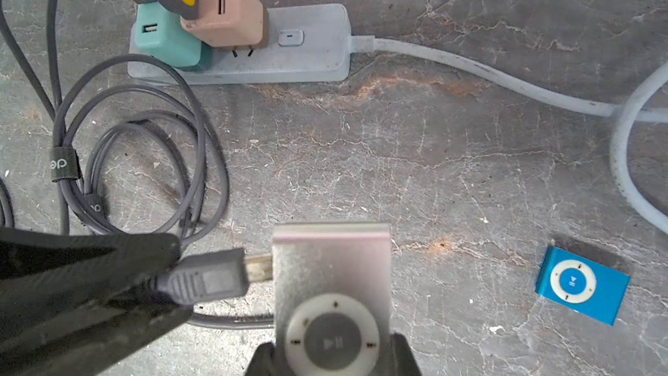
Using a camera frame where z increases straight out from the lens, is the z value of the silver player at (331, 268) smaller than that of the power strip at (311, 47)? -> Yes.
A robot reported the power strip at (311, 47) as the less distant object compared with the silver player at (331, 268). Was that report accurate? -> No.
